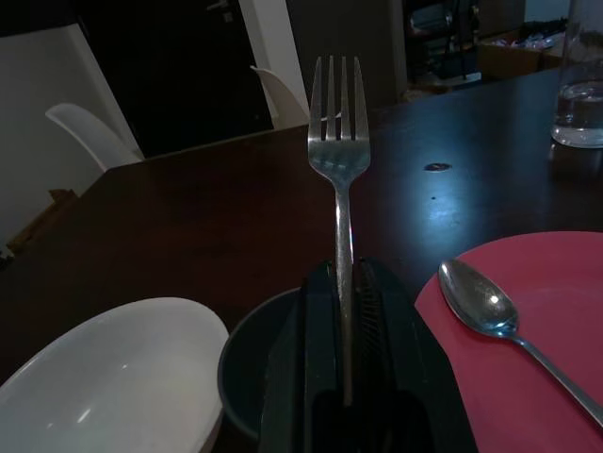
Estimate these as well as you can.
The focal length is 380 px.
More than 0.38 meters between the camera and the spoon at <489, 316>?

No

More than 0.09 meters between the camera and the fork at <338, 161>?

Yes

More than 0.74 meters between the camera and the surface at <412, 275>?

No

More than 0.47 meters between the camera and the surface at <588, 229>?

No

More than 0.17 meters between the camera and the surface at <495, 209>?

Yes

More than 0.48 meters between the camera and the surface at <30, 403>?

No

